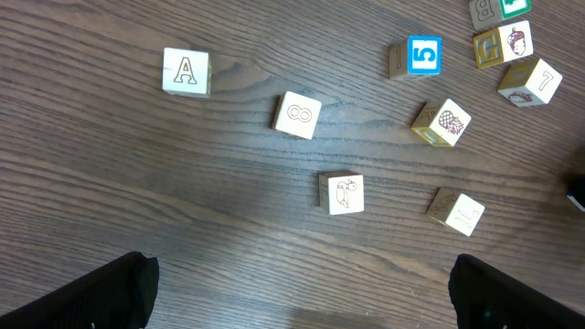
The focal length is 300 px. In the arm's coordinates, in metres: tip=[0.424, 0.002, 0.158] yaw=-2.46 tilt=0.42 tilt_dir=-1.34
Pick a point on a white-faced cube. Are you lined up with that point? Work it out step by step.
White-faced cube: at (187, 67)
Where the gripper would land: (255, 189)
Gap right in the picture ≈ -0.049 m
Gap up in the picture ≈ 0.094 m
Picture right, in the arm's axes = (cos(yaw), sin(yaw)) = (cos(-2.46), sin(-2.46)) = (-0.777, -0.630)
Picture up, in the arm's axes = (-sin(yaw), cos(yaw)) = (0.630, -0.777)
Move = gap right * picture right + gap up * picture up = -0.049 * (-0.777, -0.630) + 0.094 * (0.630, -0.777) = (0.097, -0.042) m
New position = tip + move = (0.424, 0.002) + (0.097, -0.042) = (0.521, -0.040) m
Distance to move = sqrt(0.097^2 + (-0.042)^2) = 0.106 m
Lined up (within 0.02 m)? 0.106 >= 0.02, so no
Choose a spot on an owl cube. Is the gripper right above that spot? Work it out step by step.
Owl cube: at (441, 122)
Where the gripper would land: (255, 189)
Gap right in the picture ≈ 0.155 m
Gap up in the picture ≈ 0.059 m
Picture right, in the arm's axes = (cos(yaw), sin(yaw)) = (cos(-2.46), sin(-2.46)) = (-0.777, -0.630)
Picture up, in the arm's axes = (-sin(yaw), cos(yaw)) = (0.630, -0.777)
Move = gap right * picture right + gap up * picture up = 0.155 * (-0.777, -0.630) + 0.059 * (0.630, -0.777) = (-0.083, -0.143) m
New position = tip + move = (0.424, 0.002) + (-0.083, -0.143) = (0.341, -0.141) m
Distance to move = sqrt((-0.083)^2 + (-0.143)^2) = 0.165 m
Lined up (within 0.02 m)? 0.165 >= 0.02, so no
